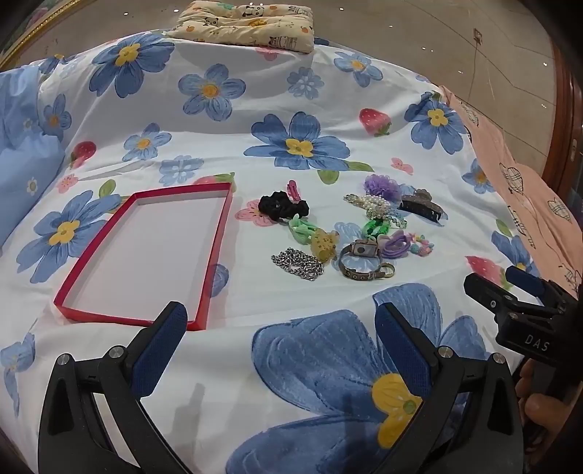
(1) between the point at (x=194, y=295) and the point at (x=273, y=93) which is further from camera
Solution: point at (x=273, y=93)
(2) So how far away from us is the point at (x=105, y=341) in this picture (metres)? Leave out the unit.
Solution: 0.137
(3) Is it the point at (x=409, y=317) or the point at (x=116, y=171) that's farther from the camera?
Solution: point at (x=116, y=171)
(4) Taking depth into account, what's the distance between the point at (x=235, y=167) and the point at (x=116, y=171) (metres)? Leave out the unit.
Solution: 0.320
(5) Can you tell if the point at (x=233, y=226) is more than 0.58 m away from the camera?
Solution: No.
